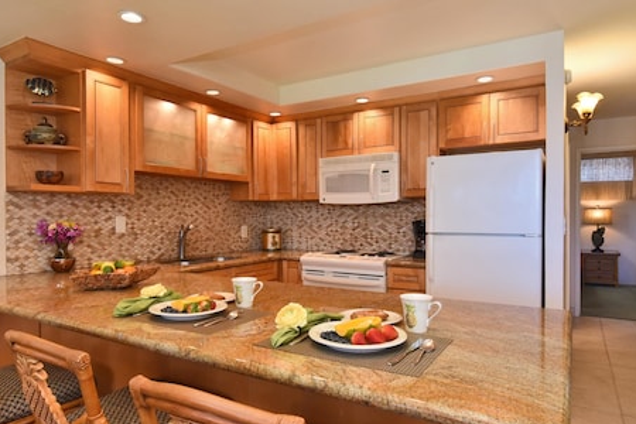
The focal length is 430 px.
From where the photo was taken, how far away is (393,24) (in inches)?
101

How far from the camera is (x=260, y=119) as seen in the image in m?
4.08

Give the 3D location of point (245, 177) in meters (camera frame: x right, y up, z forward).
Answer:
(-0.65, 0.31, 3.92)

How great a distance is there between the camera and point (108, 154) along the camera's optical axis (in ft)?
9.18

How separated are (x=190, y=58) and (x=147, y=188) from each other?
116cm

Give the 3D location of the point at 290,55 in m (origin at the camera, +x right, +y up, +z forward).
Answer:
(-0.19, 1.09, 3.09)

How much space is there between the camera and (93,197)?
9.94ft

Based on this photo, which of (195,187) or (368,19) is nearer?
(368,19)

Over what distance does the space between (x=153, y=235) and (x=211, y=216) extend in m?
0.64

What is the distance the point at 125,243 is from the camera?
10.6 feet

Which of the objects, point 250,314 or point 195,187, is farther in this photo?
point 195,187

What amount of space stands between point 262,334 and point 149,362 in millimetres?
680

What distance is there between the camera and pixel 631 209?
7.13 meters

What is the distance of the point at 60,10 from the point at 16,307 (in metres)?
1.36

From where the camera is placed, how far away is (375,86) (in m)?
3.32

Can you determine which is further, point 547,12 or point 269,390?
point 547,12

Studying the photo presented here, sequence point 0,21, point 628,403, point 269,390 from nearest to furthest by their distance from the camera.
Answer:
point 269,390
point 0,21
point 628,403

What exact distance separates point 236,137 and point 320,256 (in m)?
1.28

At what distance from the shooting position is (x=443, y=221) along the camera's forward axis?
9.69 ft

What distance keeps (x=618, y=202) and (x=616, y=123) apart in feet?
10.4

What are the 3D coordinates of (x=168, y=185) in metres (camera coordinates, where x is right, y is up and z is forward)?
(-1.23, 0.21, 3.60)

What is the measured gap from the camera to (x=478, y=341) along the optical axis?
1172mm

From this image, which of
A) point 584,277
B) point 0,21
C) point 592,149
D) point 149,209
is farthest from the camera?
point 584,277
